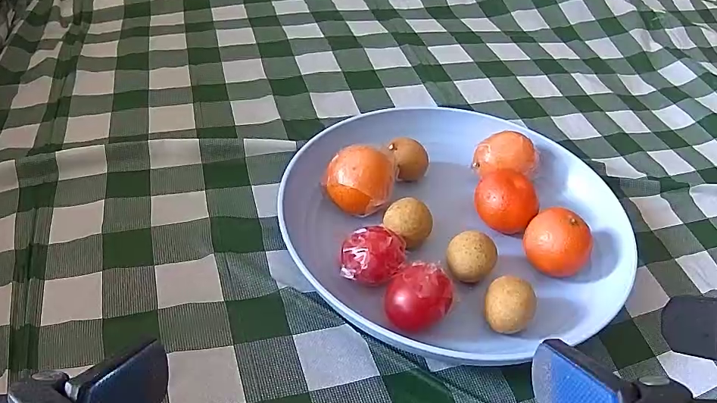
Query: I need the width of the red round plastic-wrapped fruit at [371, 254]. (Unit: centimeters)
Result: 3.0cm
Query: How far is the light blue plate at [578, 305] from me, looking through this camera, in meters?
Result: 0.271m
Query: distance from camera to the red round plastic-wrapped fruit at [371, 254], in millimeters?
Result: 262mm
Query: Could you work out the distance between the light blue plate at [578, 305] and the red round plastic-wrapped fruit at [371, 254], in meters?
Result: 0.112m
